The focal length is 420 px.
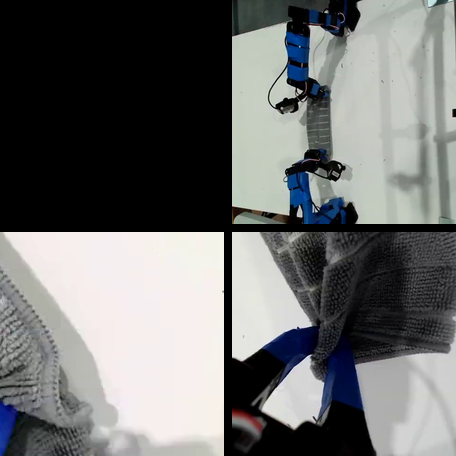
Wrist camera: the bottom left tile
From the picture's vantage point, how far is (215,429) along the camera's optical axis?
147 mm

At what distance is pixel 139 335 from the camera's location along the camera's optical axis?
150mm

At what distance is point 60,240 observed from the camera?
154mm

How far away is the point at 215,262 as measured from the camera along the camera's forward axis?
0.141 meters

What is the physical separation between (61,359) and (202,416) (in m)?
0.053

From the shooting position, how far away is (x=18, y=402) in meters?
0.138

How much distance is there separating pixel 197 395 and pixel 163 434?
18mm

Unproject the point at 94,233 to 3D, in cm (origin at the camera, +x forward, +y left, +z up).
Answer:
(15.1, 0.6, 3.9)

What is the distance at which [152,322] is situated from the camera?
0.149 m

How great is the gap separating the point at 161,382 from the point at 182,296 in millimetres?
30

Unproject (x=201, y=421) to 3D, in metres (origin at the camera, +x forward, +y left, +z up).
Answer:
(0.148, -0.030, -0.026)

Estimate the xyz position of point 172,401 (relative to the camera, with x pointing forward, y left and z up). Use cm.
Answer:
(15.0, -2.1, -2.0)

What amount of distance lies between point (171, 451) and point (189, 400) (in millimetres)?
19

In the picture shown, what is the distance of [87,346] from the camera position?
6.14 inches

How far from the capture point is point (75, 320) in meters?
0.156

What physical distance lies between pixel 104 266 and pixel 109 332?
2.3 cm

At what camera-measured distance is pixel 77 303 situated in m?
0.155
